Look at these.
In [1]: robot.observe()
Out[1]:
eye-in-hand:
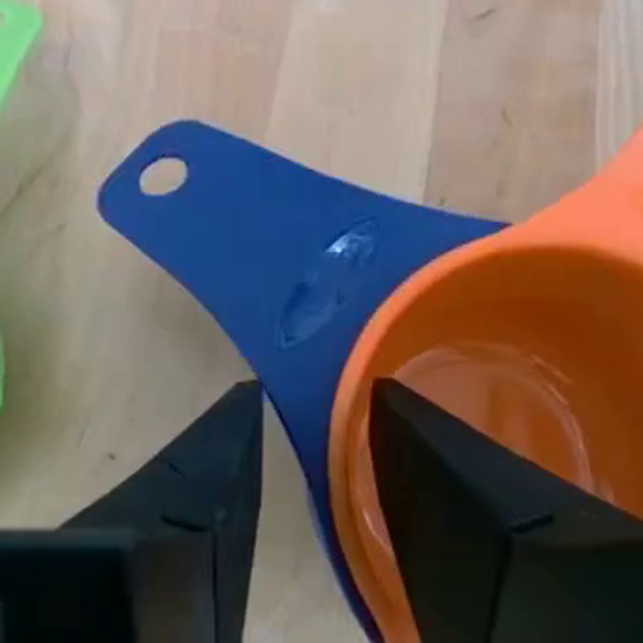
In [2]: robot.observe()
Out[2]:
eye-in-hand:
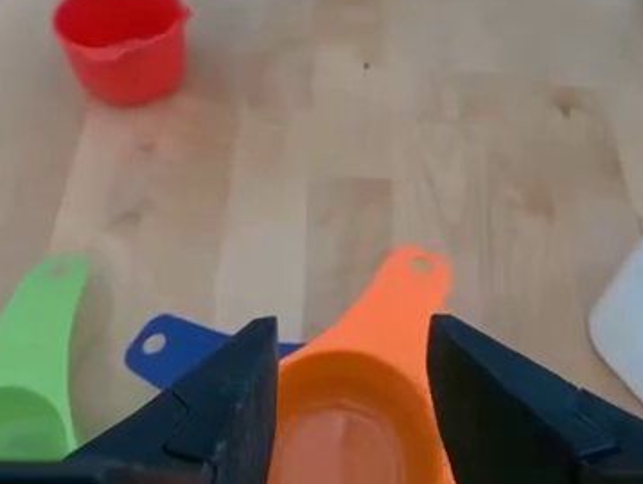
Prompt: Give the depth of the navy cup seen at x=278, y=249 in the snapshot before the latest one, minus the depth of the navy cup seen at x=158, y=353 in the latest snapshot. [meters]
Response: -0.174

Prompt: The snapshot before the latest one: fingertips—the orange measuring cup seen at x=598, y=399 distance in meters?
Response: 0.065

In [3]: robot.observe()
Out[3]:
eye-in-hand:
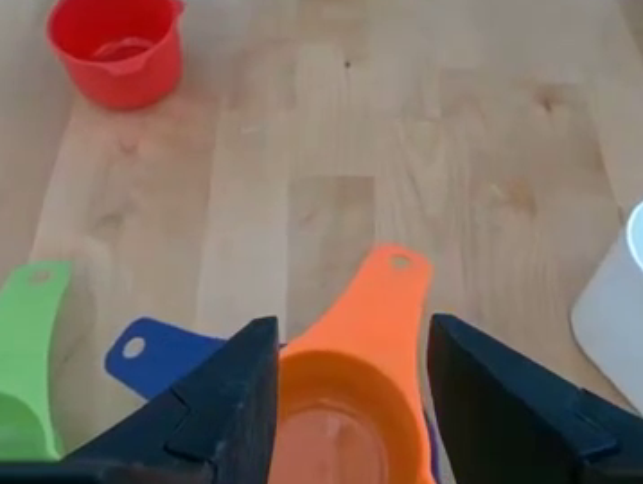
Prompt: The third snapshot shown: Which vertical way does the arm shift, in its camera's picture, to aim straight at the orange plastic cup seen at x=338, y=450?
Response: down

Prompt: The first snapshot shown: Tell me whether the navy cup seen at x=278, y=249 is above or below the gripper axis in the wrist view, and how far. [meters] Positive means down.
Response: -0.028

